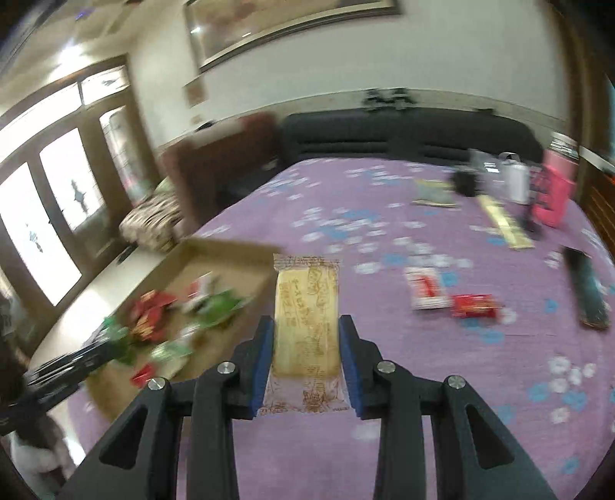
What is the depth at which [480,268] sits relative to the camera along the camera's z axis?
253 millimetres

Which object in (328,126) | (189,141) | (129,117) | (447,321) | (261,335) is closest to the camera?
(261,335)

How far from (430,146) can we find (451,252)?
115.8cm

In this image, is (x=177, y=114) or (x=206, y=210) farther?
(x=177, y=114)

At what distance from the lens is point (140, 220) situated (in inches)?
70.85

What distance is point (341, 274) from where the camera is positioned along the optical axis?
0.300 meters

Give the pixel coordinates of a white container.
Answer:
(515,181)

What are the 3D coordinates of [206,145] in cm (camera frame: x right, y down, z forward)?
(-59.5, -68.7, 120.8)

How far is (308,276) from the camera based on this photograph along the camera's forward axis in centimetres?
13.3

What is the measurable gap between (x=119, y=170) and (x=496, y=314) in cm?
347.0

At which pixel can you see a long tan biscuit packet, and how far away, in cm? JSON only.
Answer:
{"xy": [308, 326], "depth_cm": 11.5}

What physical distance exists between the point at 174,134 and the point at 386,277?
3.065 meters

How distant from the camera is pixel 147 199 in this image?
233.1 cm

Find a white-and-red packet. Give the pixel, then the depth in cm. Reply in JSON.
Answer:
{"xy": [426, 292], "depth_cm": 23.5}

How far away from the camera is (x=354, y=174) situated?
0.556 metres

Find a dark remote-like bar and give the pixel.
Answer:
[588,292]

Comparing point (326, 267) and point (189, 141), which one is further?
point (189, 141)

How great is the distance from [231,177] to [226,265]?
4.222 feet

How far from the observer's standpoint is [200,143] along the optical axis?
116.3 cm

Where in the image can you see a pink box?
(553, 192)

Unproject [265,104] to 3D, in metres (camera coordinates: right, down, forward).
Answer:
(-0.346, -1.305, 1.654)

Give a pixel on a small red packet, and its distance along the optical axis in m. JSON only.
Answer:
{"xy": [474, 305], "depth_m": 0.201}

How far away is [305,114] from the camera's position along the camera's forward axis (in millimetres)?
1447
